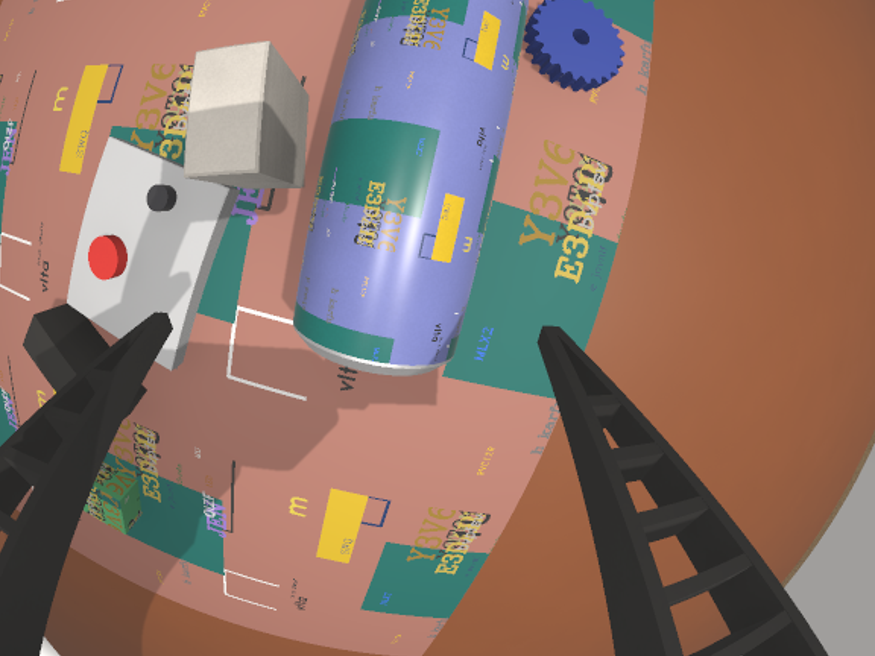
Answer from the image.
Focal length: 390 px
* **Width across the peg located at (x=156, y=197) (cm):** 1 cm
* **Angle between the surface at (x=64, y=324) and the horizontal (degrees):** 90 deg
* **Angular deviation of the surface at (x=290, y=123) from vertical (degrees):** 0 deg
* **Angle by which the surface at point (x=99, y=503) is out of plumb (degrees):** 90 deg
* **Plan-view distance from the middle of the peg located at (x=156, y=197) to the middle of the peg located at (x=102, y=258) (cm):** 4 cm
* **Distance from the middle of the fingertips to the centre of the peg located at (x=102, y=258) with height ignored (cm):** 11 cm
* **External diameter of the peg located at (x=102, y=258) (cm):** 2 cm
